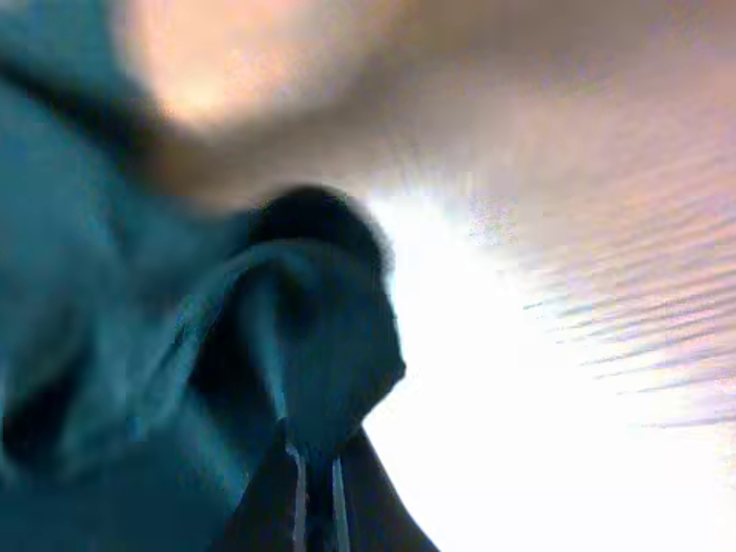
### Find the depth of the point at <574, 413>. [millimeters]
It's 211 mm away.

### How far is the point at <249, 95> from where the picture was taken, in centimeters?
I'd say 19.9 cm.

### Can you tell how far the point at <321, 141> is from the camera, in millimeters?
It's 199 mm away.

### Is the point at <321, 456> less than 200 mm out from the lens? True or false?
true

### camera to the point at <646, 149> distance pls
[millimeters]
It's roughly 179 mm from the lens.

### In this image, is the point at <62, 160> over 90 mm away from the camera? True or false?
true

